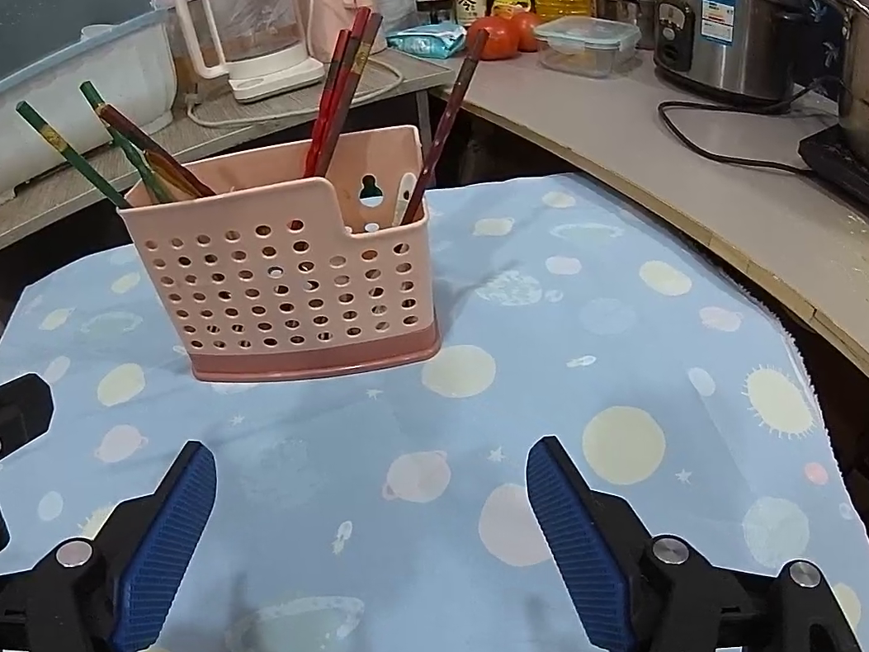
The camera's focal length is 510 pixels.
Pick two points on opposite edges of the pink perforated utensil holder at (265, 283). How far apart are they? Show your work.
True size: about 16.0 cm
Opposite edges: (266, 147), (298, 378)
Size in the image = sqrt((298 - 266)^2 + (378 - 147)^2) = 233 px
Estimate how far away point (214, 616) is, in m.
0.232
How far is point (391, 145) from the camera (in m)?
0.314
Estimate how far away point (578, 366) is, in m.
0.324
